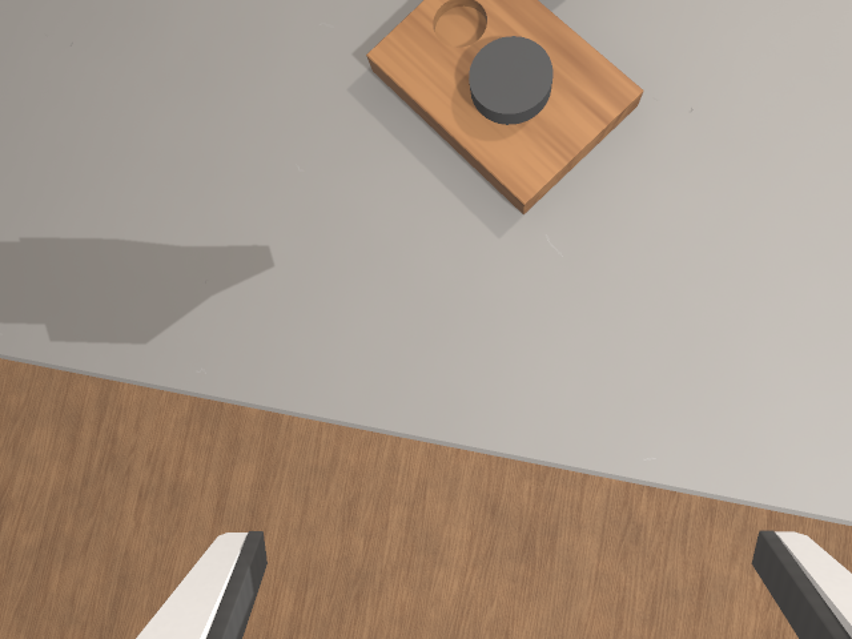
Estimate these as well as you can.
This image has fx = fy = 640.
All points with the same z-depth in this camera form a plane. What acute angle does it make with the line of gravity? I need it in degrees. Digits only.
79
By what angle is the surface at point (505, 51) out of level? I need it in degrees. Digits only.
0
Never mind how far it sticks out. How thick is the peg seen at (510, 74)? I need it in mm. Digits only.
36
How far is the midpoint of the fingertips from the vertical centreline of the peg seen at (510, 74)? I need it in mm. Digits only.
161
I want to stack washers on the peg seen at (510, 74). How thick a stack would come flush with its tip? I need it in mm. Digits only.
10
